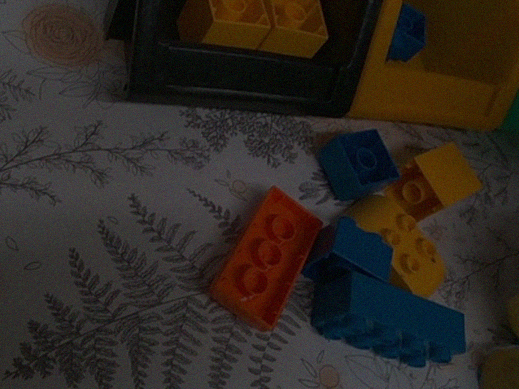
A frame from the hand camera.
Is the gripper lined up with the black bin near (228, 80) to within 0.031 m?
Yes.
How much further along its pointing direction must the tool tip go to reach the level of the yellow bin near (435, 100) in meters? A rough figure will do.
0.22 m more.
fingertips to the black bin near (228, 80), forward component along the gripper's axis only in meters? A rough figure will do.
0.17 m or so.
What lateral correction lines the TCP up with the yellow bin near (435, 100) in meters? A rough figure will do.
About 0.12 m right, I think.
